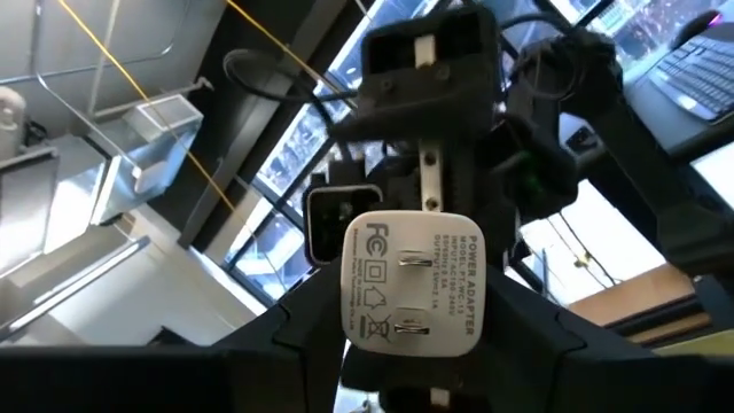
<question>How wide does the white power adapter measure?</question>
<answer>0.032 m</answer>
